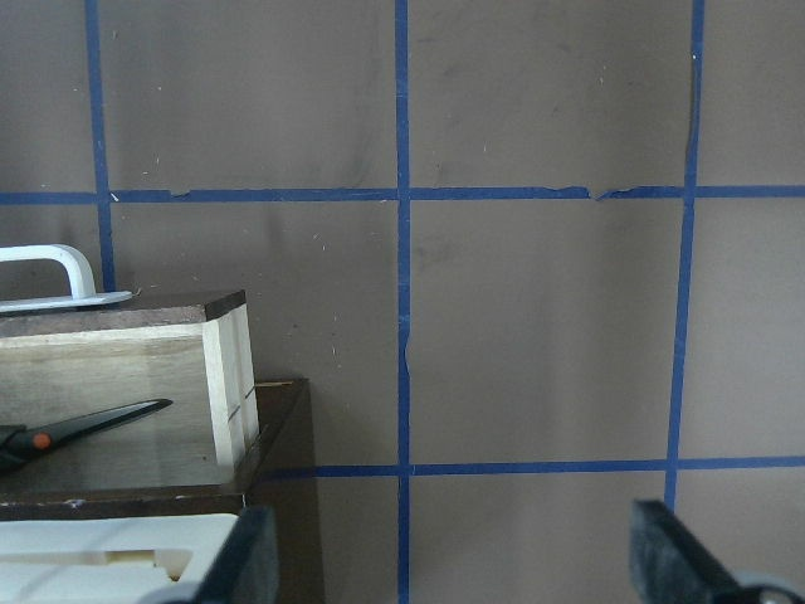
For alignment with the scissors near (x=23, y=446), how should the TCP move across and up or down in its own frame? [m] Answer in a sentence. The gripper should go 0.248 meters left and 0.050 meters down.
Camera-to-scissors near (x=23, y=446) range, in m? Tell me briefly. About 0.357 meters.
